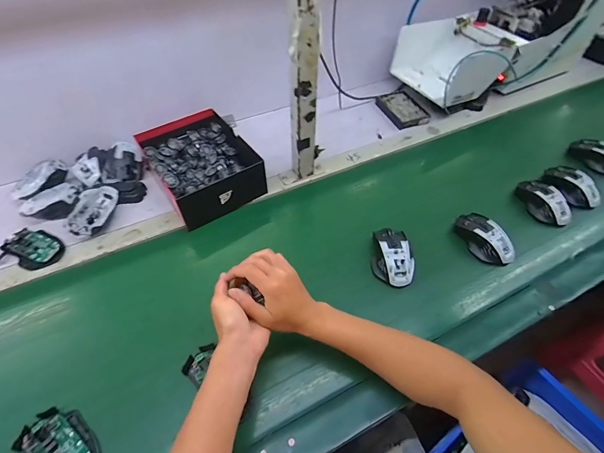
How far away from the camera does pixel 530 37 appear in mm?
837

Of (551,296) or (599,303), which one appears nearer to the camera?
(551,296)

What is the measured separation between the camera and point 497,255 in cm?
59.9

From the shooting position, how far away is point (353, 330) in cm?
46.0

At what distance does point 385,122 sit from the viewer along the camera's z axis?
877 mm

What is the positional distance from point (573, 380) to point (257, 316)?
118.4 cm

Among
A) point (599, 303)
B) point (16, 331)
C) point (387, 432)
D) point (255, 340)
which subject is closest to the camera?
point (255, 340)

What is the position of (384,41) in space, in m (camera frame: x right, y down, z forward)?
(0.223, -0.499, 0.905)

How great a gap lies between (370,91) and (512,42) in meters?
0.368

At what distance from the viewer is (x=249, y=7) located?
742 mm

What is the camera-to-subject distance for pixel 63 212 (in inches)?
25.38

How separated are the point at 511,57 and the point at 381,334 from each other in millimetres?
804

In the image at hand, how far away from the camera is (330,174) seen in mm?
762

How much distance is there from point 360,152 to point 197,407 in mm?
630

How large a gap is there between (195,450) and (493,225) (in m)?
0.583

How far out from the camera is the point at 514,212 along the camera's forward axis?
2.359 ft

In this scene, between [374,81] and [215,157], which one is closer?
[215,157]

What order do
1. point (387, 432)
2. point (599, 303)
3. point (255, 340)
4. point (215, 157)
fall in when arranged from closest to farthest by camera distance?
1. point (255, 340)
2. point (387, 432)
3. point (215, 157)
4. point (599, 303)

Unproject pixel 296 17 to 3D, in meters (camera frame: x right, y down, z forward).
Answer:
(-0.008, -0.306, 0.489)

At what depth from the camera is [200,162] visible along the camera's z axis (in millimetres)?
731

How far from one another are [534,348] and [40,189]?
1468 millimetres

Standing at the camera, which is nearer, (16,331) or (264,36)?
(16,331)

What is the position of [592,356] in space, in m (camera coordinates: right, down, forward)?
(0.874, 0.392, 1.007)
